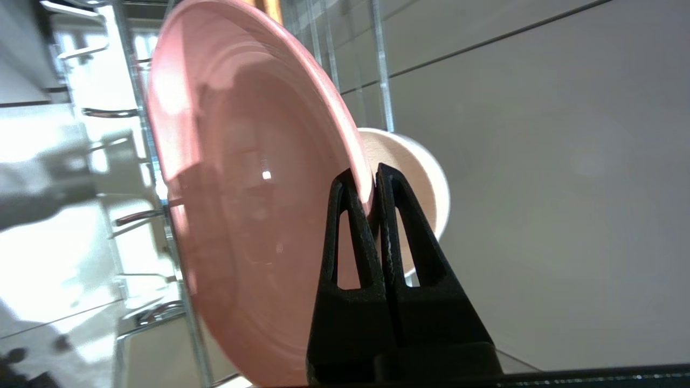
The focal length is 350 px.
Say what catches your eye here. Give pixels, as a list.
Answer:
- cream-white bowl [420,183]
- pink plate [248,204]

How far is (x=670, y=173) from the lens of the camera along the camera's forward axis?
220 mm

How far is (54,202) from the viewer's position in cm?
63.3

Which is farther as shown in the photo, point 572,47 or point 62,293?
point 62,293

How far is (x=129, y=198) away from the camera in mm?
489

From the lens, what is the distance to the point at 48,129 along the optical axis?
627 mm

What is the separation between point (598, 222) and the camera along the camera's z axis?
0.263 metres

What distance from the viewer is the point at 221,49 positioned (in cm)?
17.5

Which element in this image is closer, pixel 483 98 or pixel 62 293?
pixel 483 98

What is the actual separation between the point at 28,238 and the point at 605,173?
0.831m

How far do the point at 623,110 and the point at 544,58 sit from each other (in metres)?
0.068

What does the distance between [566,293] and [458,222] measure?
120mm

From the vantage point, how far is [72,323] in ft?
2.141

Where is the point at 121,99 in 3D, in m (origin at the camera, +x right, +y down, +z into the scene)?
(-0.307, -0.140, 0.482)

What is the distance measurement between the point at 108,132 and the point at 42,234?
0.304 metres

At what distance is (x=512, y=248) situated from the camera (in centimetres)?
33.1

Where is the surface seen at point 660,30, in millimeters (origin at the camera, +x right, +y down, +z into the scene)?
(189, -101, 208)

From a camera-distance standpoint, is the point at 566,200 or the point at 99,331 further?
the point at 99,331
